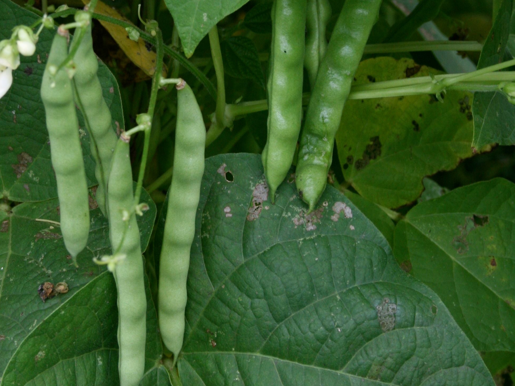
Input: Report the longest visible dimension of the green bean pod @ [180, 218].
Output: The object referred to as the green bean pod @ [180, 218] is roughly 0.118 meters long.
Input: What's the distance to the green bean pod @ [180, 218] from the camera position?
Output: The depth of the green bean pod @ [180, 218] is 0.466 meters.
